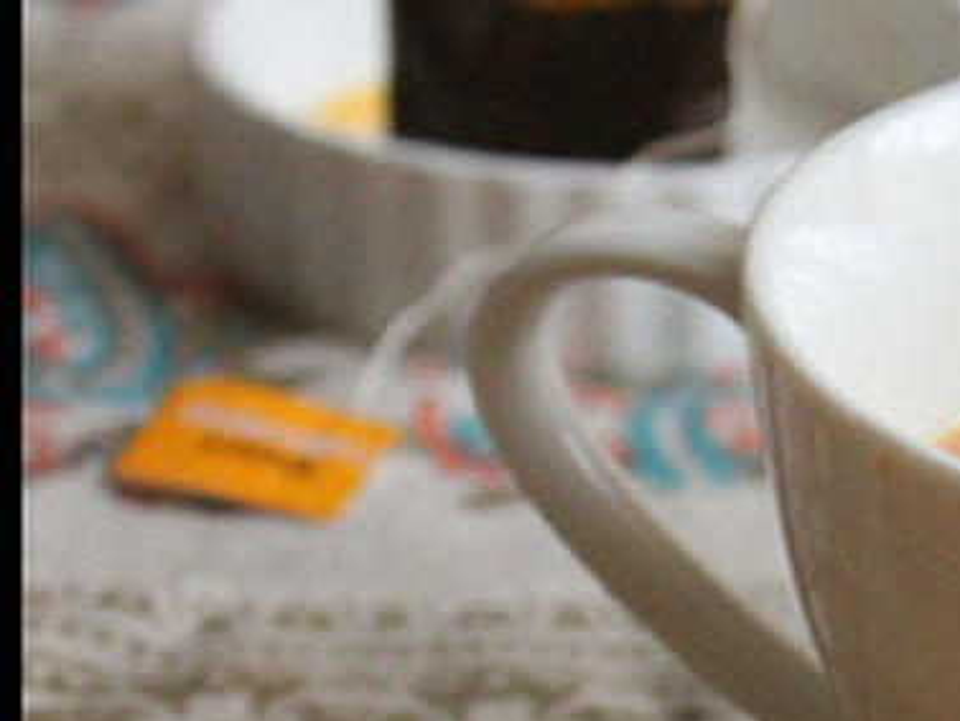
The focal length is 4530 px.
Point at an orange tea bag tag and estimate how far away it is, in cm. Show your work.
Position in the image: (253, 449)
Edge pixels: (128, 442), (378, 454)
Size in the image = √((378 - 128)² + (454 - 442)²) = 250 px
True size ≈ 2.6 cm
Depth = focal length × true size / size in the image = 4530 × 2.6 / 250 = 47.1 cm
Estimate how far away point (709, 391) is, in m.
0.51
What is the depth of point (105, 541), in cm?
46.0
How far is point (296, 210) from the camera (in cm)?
51.2
